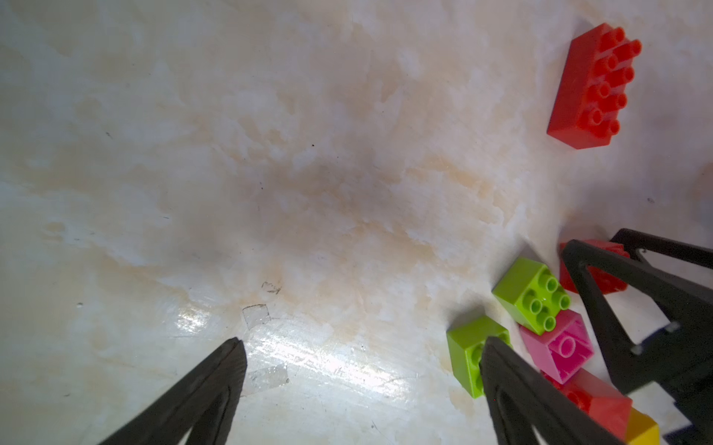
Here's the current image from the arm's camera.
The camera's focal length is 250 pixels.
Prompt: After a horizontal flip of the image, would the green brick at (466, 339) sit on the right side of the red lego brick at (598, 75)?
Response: Yes

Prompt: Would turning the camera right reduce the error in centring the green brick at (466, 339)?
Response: Yes

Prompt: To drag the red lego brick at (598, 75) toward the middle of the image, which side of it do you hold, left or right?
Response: Left

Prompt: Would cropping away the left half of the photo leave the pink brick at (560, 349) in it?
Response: Yes

